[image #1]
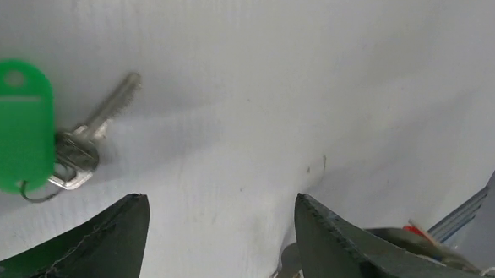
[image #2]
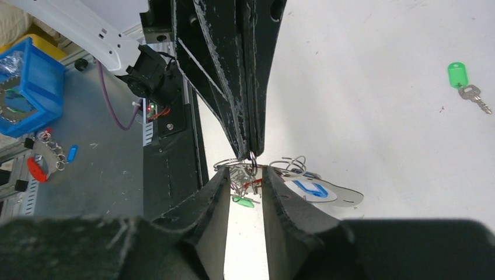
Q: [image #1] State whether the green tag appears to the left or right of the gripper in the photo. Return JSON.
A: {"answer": "left"}
